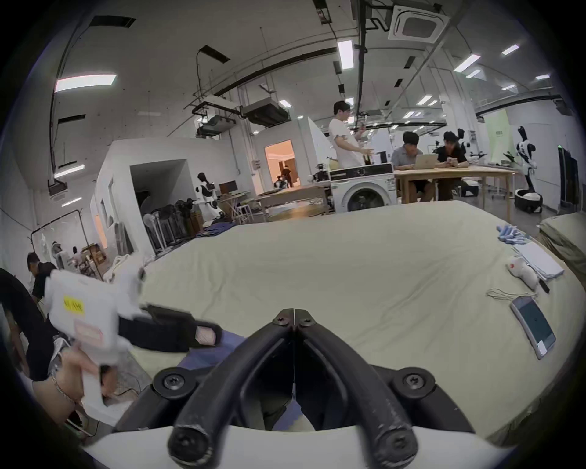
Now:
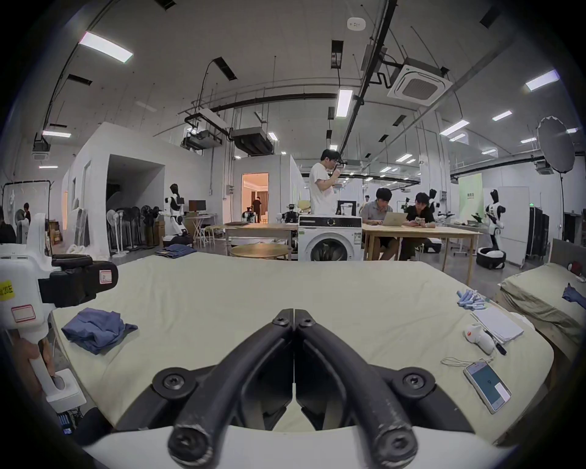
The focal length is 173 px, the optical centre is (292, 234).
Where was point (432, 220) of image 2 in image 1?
[465, 160]
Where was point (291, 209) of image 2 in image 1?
[321, 169]
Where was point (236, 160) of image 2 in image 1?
[254, 135]
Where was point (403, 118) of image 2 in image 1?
[413, 59]
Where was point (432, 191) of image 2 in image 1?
[460, 131]
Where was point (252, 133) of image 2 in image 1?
[263, 105]
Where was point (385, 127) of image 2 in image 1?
[396, 71]
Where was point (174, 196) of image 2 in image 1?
[203, 184]
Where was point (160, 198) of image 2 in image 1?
[191, 190]
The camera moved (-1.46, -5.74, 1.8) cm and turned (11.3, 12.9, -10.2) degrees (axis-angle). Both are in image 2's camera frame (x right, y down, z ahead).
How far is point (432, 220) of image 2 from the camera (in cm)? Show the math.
Match in image 1: (465, 160)
Lens distortion: too large to triangulate
Depth ≈ 186.0 cm
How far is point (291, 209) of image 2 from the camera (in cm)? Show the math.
Match in image 1: (321, 169)
Lens distortion: small
Corrected for the turn = (321, 169) rotated by (-11.3, -12.9, 10.2) degrees = (289, 209)
Shift in x = 289 - 291 = -2 px, too small to triangulate
Depth ≈ 306.3 cm
